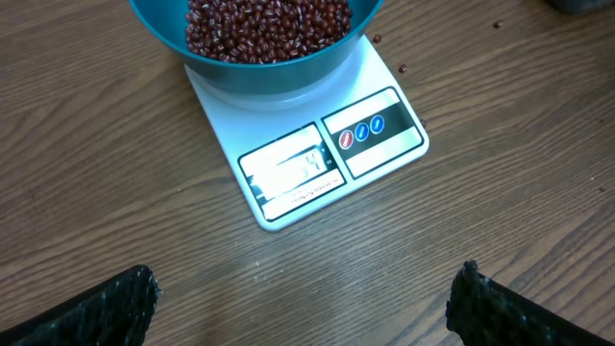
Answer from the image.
What about the scale at 314,139, within 20 centimeters of the jaw tips? (Y/N)
Y
In gripper terms, how much left/right and up/down until the tool tip points at the blue bowl at 281,77?
left: 1.6 centimeters, up: 4.2 centimeters
what's the forward distance to the blue bowl at 281,77 from the fingertips along the tool axis
approximately 12.4 centimeters
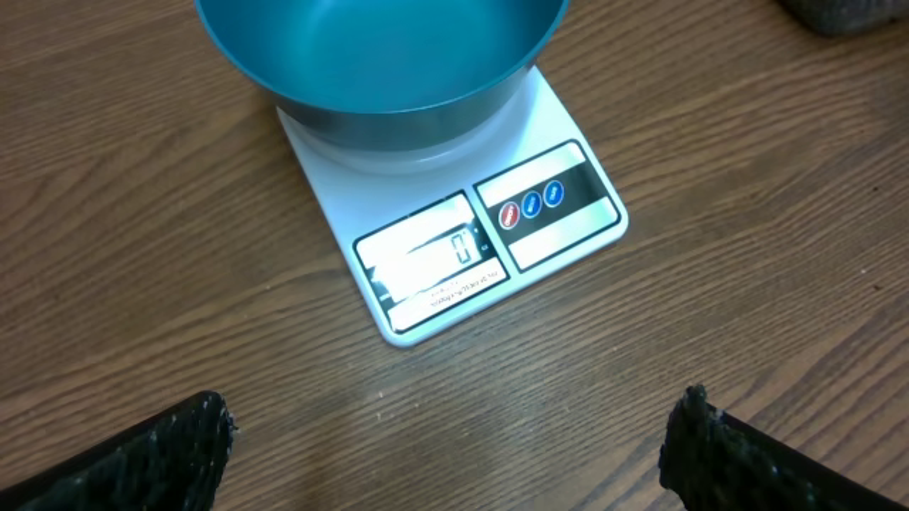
What about the scale at 462,217, within 32 centimeters of the jaw tips? (Y/N)
Y
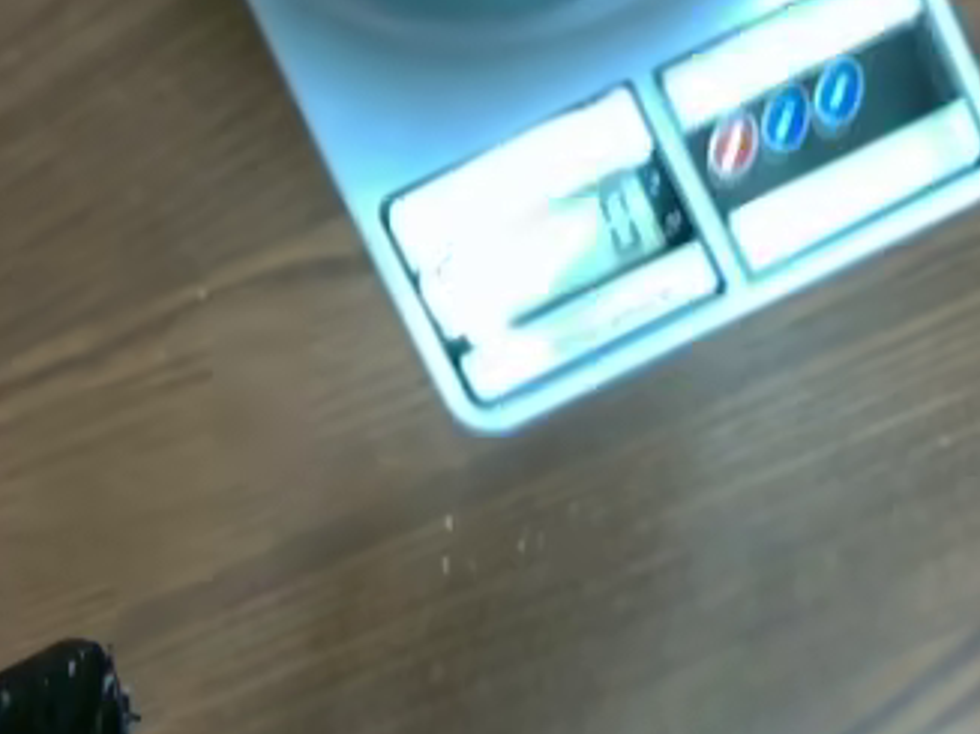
What about the scale at 627,154, within 10 centimeters of the jaw tips? (Y/N)
N
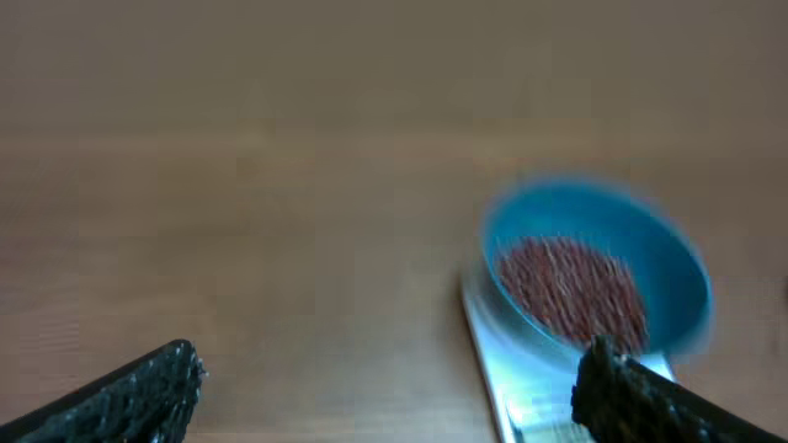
What about the scale at 530,369, within 40 centimeters of the jaw tips? (Y/N)
Y
